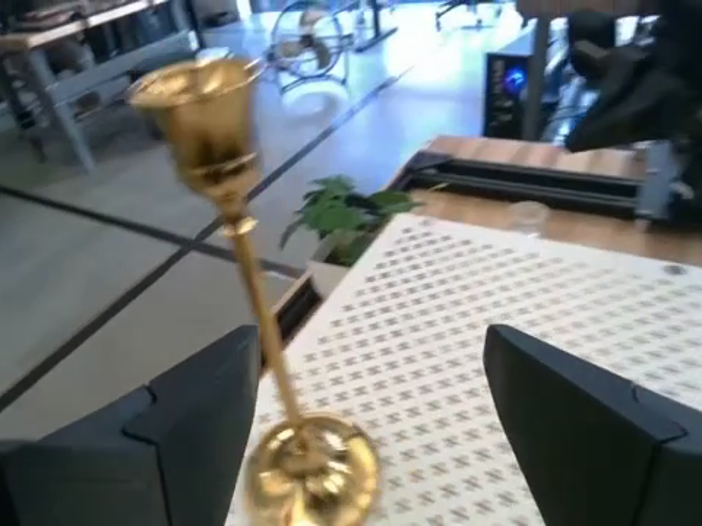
[request] How far is point (598, 398) from where the picture was taken? (Unit: cm) A rough figure will do.
[reply] 7
[request] Taking 160 centimetres as the threshold, is point (62, 97) beyond it from the camera? (Y/N)
[reply] Y
[request] Distance from point (430, 97) to point (366, 279)? (Unit: cm) A rough figure will do.
[reply] 339
[request] Of point (3, 130) and point (430, 97), which one is farther from the camera?
[reply] point (3, 130)
[request] between point (3, 211) and point (366, 279) which is further from camera
[reply] point (3, 211)
